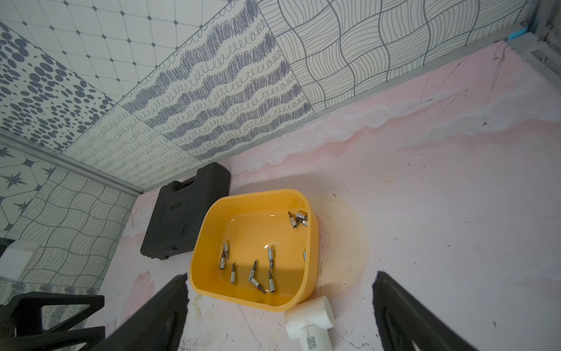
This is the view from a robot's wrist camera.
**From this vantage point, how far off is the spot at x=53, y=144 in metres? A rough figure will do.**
That's 0.61 m.

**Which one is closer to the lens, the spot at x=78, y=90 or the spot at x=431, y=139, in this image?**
Going with the spot at x=431, y=139.

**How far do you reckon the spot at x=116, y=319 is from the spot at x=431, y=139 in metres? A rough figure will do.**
0.81 m

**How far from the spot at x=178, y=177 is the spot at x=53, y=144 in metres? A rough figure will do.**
0.37 m

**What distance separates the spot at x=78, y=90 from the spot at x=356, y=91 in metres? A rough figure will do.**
I'd say 0.65 m.

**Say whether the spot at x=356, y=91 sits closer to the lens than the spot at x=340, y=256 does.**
No.

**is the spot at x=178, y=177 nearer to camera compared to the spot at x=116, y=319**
No.

